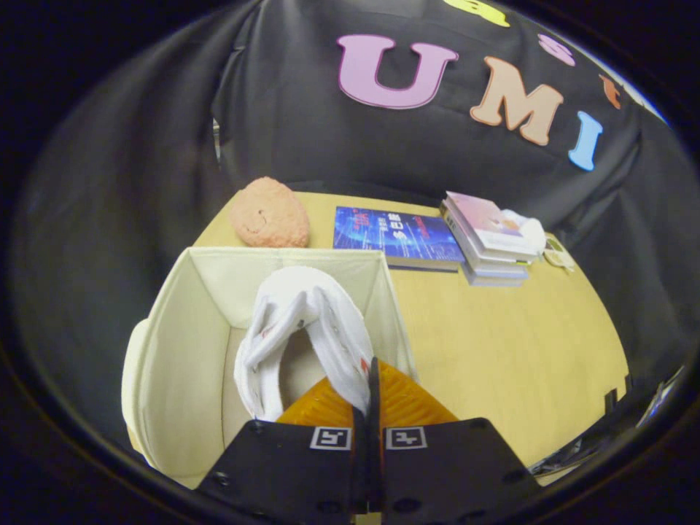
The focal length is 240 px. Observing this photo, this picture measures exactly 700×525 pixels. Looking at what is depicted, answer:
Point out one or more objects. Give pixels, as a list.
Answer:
- open cream fabric storage box (171, 350)

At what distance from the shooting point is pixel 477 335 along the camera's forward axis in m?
0.345

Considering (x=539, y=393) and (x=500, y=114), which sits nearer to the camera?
(x=539, y=393)

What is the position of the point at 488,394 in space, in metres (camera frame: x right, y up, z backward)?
(0.200, -0.224, -0.257)

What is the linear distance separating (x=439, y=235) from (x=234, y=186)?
2.128 feet

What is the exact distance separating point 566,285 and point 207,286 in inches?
33.22

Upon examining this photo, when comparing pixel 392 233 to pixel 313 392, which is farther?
pixel 392 233

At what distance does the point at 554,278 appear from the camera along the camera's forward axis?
51.0 centimetres

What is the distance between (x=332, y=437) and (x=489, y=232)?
495 millimetres

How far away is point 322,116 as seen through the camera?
544 millimetres

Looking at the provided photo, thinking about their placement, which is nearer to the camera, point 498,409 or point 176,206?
point 498,409

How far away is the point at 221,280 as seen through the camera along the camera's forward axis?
0.718 ft

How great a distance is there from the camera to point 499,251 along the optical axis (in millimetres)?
397

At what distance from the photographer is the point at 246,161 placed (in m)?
0.628

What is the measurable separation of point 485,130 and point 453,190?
0.889 ft

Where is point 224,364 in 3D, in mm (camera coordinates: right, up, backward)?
(-163, -144, -247)

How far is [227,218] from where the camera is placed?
1.611 feet

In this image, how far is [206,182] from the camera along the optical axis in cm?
60.2
